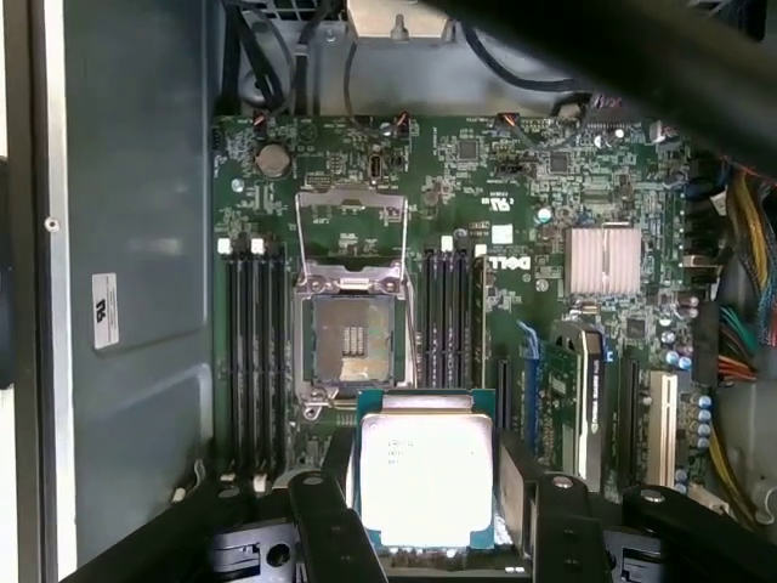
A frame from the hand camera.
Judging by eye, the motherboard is 30.4 cm from the camera.
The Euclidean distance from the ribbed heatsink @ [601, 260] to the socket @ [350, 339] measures 16.4 cm.
